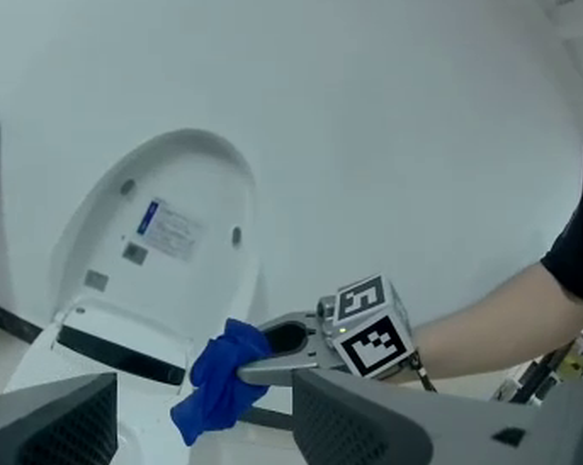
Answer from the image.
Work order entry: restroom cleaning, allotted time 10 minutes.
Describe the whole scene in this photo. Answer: A white toilet with its lid raised stands against a pale wall. A person's arm reaches in from the right with a hand-held gripper that carries black and white square markers and grips a blue cloth. Two dark, ridged jaws of another gripper show at the bottom edge.
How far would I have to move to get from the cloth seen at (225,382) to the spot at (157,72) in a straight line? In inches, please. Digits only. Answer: 28.2
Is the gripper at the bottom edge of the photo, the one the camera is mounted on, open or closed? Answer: It is open
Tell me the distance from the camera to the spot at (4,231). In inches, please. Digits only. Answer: 20.0
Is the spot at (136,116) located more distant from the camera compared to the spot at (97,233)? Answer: Yes
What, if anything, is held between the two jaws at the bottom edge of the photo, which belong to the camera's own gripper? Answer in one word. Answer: Nothing
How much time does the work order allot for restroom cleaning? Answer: 10 minutes
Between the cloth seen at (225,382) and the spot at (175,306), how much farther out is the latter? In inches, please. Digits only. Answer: 10.1
